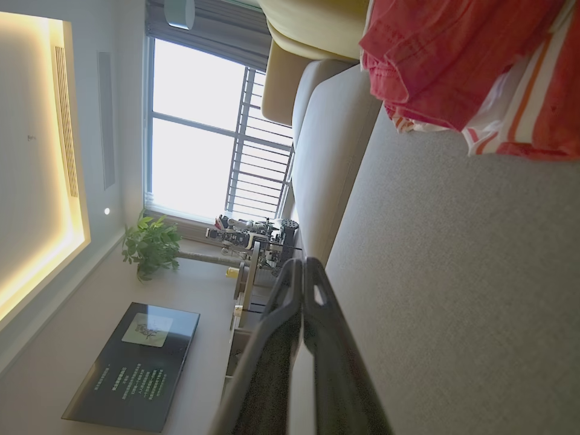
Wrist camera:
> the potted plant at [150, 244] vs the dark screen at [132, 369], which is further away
the potted plant
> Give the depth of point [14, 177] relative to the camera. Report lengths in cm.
about 224.9cm
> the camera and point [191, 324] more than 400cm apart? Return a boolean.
false
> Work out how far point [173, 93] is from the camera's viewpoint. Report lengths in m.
about 3.271m
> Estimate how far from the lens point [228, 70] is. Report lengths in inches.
about 122.4in
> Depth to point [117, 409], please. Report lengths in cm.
about 211.3cm
